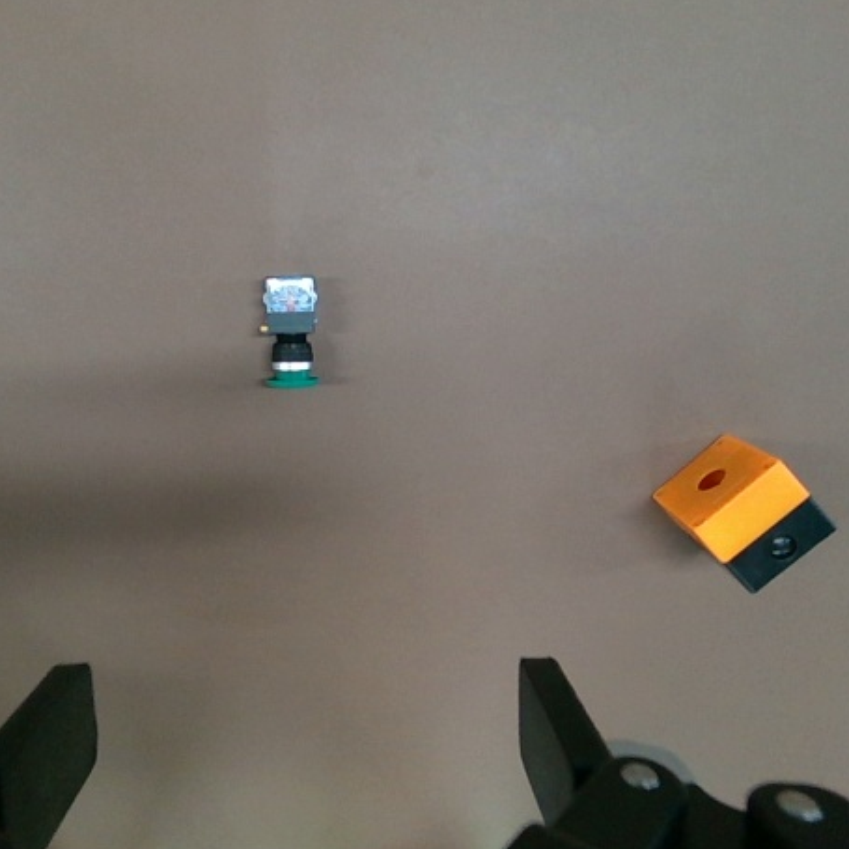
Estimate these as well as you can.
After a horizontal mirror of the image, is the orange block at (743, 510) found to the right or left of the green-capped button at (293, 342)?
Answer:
left
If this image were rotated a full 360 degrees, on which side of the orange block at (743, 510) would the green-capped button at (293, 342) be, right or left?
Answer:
left
